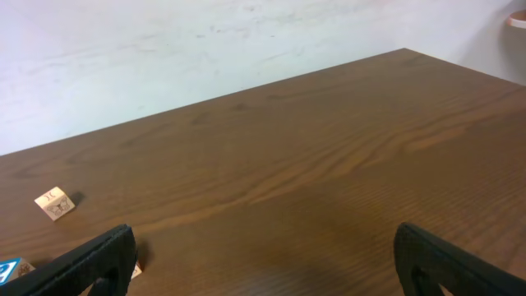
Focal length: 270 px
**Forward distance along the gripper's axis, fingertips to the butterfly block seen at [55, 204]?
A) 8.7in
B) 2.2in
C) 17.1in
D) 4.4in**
A

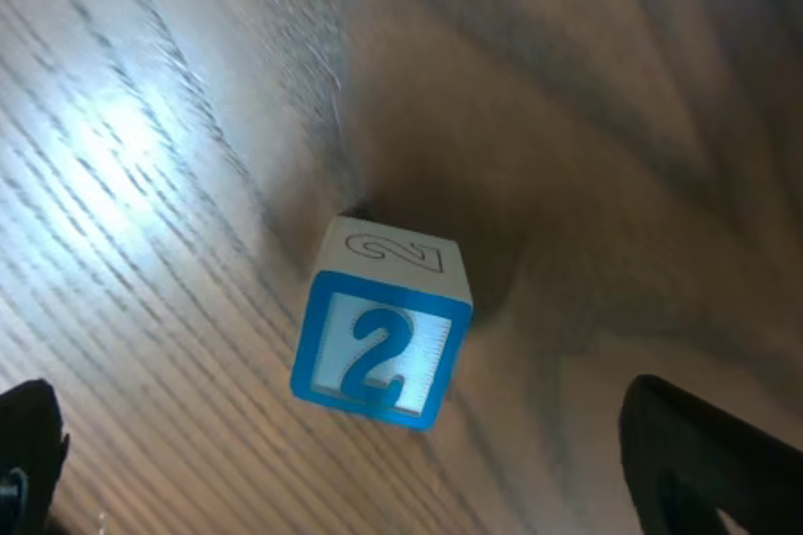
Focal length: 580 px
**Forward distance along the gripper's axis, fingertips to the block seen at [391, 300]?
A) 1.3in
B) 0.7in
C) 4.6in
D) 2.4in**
B

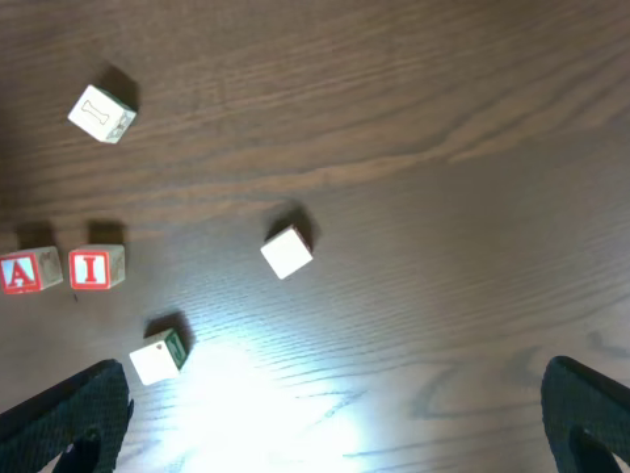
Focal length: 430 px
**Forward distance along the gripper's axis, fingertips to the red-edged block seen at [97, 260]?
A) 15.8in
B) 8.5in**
B

